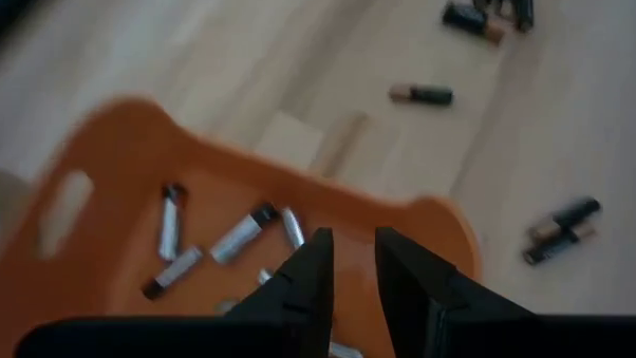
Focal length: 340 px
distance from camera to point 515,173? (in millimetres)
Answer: 225
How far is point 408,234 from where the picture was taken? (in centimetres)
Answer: 18.2
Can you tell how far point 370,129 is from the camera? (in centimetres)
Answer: 24.3
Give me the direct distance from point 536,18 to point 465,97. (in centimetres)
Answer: 8.9
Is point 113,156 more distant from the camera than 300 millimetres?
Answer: No
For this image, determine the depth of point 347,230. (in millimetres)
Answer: 219
